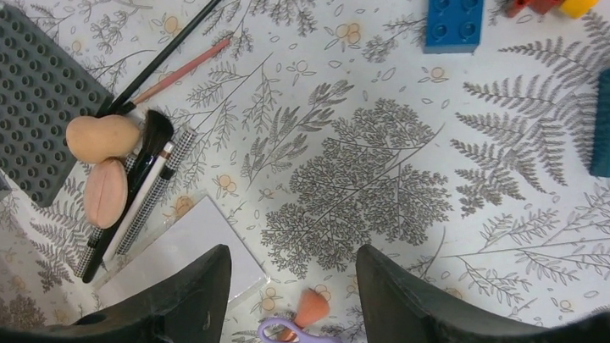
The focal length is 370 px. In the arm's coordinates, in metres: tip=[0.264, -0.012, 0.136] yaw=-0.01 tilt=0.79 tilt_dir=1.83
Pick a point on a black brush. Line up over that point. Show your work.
Black brush: pixel (158, 131)
Spot straight below the gripper: (340, 210)
Gap right in the picture ≈ -0.144 m
Gap up in the picture ≈ 0.062 m
Picture right, in the arm's axes = (cos(yaw), sin(yaw)) = (cos(-0.01), sin(-0.01)) = (1.000, -0.010)
Picture up, in the arm's axes = (-sin(yaw), cos(yaw)) = (0.010, 1.000)
Move = gap right × picture right + gap up × picture up = -0.144 × (1.000, -0.010) + 0.062 × (0.010, 1.000) = (-0.143, 0.063) m
Goal = tip + move = (0.264, -0.012) + (-0.143, 0.063) = (0.121, 0.051) m
Distance to move = √((-0.143)² + 0.063²) = 0.156 m
Already lined up (within 0.02 m)? 0.156 ≥ 0.02, so no
